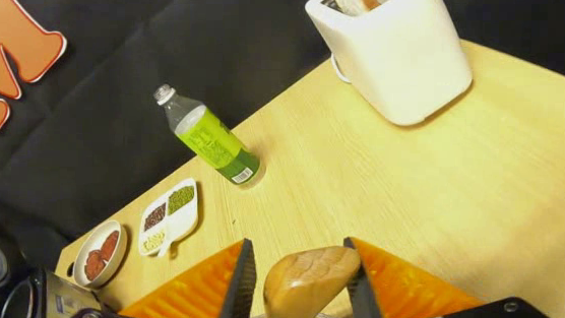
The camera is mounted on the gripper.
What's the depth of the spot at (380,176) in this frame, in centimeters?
Maybe 35.3 centimeters.
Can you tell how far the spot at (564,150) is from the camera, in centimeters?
21.1 centimeters, roughly.
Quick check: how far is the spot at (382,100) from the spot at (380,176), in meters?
About 0.097 meters apart.
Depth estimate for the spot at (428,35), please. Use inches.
Looks like 10.8 inches.
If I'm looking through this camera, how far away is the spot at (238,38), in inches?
The depth is 23.8 inches.
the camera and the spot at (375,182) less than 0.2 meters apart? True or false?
False
